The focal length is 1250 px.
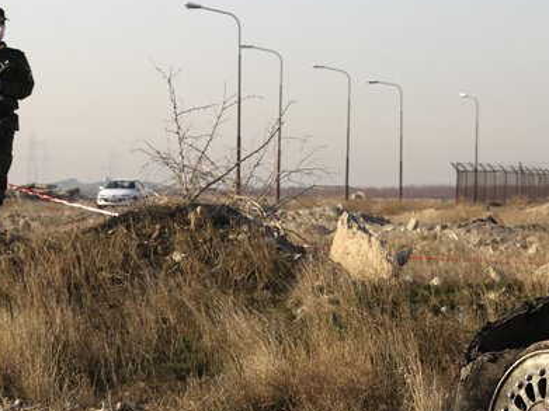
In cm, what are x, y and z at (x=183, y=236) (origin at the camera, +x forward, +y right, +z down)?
(1151, -83, 28)

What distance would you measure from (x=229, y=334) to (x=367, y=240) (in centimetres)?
238

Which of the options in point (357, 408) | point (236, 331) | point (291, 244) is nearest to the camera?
point (357, 408)

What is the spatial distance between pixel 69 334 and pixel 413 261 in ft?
13.2

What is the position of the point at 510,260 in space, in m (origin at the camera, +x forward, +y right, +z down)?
(12.52, 2.37, 0.55)

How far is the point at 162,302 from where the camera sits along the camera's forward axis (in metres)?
10.2

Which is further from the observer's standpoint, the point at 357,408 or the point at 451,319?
the point at 451,319

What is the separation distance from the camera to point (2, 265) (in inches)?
438

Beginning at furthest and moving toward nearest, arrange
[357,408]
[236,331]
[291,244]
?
[291,244] > [236,331] > [357,408]

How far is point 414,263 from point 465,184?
45289 millimetres

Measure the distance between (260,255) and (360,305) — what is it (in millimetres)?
1540

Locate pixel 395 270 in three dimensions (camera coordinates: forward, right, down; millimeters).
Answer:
(10953, 1060, 567)

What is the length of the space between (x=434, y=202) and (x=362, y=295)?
40.5m

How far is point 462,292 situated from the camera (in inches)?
399

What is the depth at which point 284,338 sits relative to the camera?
9352mm

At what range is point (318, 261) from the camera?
1128cm

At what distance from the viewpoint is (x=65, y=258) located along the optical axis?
10.9 m

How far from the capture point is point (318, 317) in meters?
9.86

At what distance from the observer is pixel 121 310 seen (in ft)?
33.3

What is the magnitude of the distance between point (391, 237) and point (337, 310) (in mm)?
6480

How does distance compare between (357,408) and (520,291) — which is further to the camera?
(520,291)

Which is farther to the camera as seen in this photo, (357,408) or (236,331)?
(236,331)

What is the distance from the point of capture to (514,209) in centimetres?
4308
